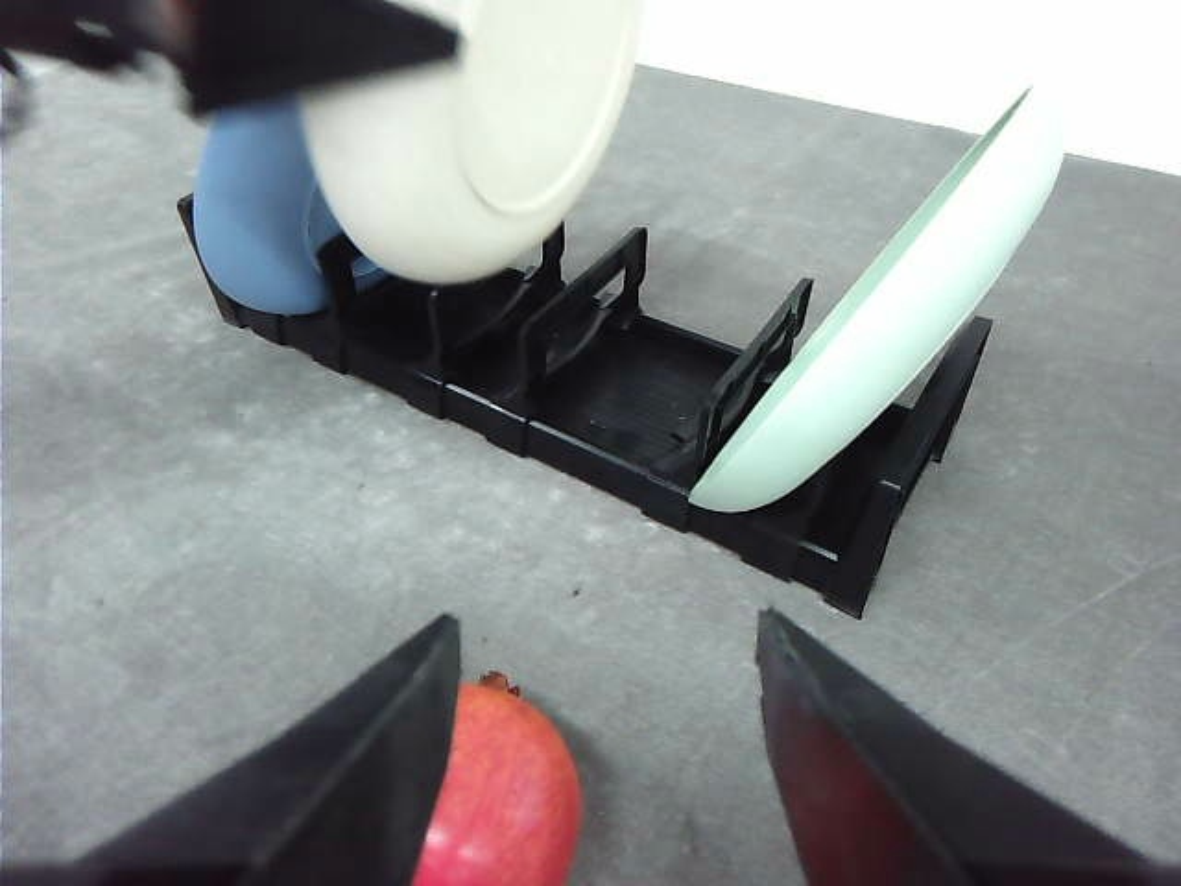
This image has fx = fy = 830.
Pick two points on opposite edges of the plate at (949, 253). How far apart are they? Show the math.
Real size ≈ 16.2 cm
Edge pixels: (733, 513), (1059, 124)
Size in the image = √((1059 − 733)² + (513 − 124)²) = 508 px
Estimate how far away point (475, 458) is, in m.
0.417
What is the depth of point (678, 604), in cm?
35.4
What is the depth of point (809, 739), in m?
0.099
